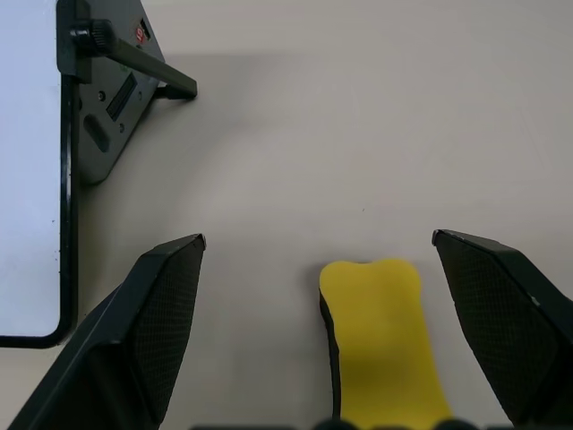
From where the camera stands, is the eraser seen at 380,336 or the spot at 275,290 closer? eraser seen at 380,336
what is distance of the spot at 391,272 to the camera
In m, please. 0.130
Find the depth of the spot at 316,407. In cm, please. 12.3
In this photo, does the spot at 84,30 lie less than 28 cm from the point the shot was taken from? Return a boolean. true
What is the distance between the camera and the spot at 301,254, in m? 0.155
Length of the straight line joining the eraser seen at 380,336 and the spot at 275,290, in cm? 4.7
